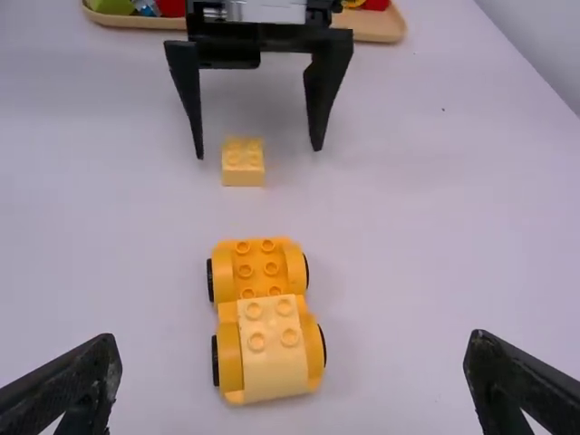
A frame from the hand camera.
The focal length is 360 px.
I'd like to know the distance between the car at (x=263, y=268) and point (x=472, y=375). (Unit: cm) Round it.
approx. 14 cm

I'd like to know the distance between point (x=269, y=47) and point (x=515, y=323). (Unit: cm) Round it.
approx. 26 cm

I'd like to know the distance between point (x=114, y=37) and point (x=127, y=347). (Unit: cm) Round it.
approx. 32 cm

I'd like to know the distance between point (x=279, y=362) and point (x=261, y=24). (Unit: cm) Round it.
approx. 21 cm

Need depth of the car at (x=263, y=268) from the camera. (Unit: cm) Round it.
approx. 22 cm

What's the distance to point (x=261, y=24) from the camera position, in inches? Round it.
approx. 9 in

